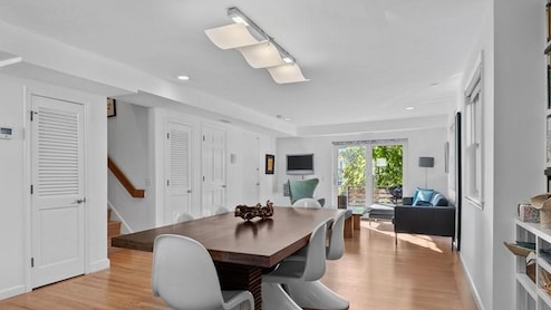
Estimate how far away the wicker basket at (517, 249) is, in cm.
213.5
